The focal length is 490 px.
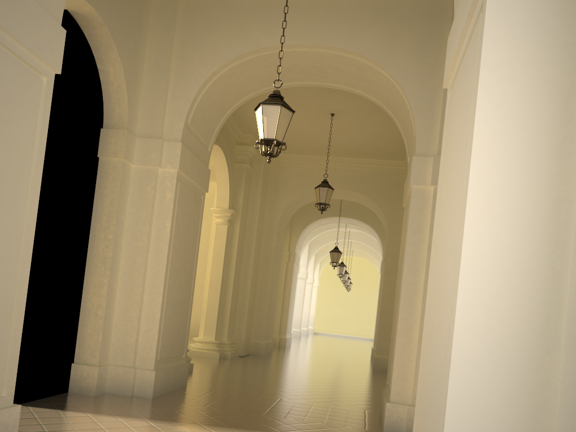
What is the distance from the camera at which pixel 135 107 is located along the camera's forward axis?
803 cm

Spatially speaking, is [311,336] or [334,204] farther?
[311,336]

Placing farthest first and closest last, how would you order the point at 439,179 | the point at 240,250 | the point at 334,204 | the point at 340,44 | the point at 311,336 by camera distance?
1. the point at 311,336
2. the point at 334,204
3. the point at 240,250
4. the point at 340,44
5. the point at 439,179

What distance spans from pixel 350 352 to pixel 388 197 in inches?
337

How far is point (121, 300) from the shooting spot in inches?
298

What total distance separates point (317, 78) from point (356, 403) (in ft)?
19.1

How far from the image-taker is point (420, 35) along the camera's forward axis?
306 inches

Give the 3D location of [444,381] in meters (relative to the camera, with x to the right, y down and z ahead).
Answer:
(0.89, 0.93, 2.70)

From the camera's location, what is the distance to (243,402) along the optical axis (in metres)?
7.70

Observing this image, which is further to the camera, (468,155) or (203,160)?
(203,160)

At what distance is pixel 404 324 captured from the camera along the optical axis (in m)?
6.95

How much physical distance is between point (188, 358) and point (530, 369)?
9019 millimetres

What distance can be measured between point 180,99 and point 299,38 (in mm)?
2052

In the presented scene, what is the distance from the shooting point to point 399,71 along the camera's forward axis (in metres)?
7.72

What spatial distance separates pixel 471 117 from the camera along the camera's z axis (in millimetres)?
2989

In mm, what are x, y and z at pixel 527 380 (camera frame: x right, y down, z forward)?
(1264, 858, 2502)

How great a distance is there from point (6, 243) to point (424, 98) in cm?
584

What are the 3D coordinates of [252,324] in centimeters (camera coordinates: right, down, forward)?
(-116, 347, 1561)

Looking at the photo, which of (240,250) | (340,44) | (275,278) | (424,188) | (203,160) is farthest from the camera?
(275,278)

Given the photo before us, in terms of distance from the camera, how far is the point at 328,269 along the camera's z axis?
42391 millimetres

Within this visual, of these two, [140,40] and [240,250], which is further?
[240,250]

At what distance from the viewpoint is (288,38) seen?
8099 mm

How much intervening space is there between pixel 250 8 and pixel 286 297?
1367cm
